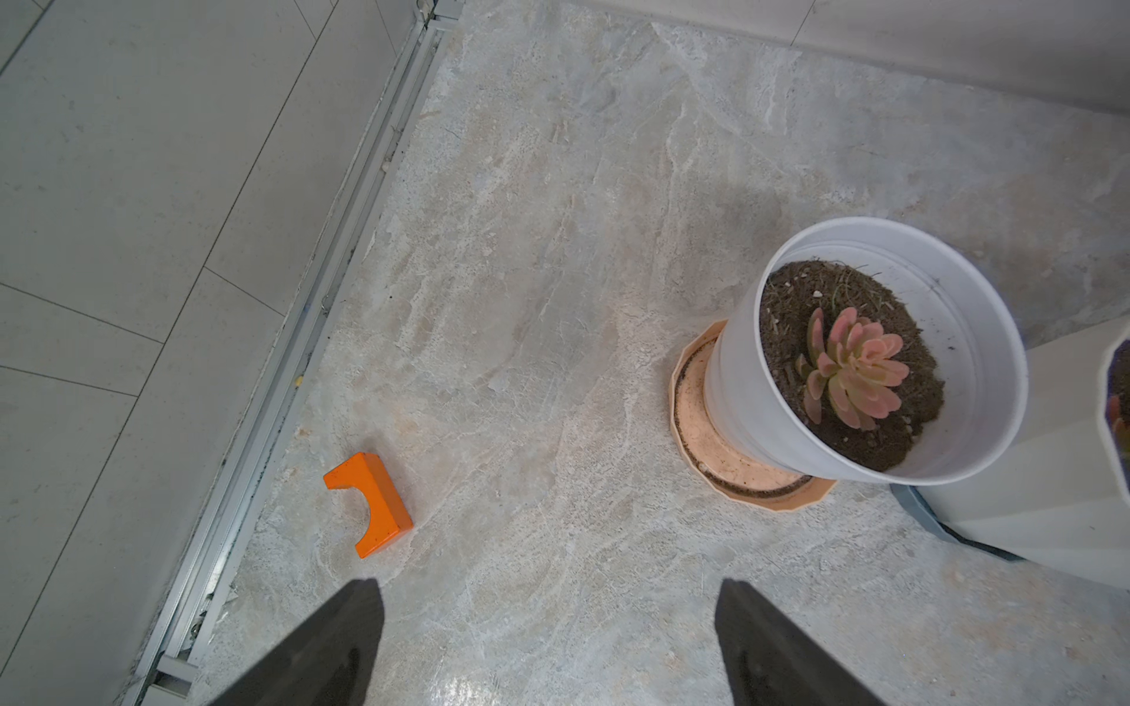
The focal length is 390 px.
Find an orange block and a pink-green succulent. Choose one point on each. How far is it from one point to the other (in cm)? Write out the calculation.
Orange block: pixel (362, 474), depth ≈ 26.5 cm
Pink-green succulent: pixel (857, 371), depth ≈ 21.1 cm
Difference in the image plane ≈ 29.8 cm
Depth difference = 26.5 − 21.1 = 5.4 cm
Total distance = √(difference in the image plane² + depth difference²) = √(29.8² + 5.4²) = 30.3 cm
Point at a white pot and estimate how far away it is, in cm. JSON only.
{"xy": [971, 336], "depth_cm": 20.9}
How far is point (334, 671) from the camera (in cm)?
7.5
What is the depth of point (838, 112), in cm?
37.6
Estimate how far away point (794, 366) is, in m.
0.22
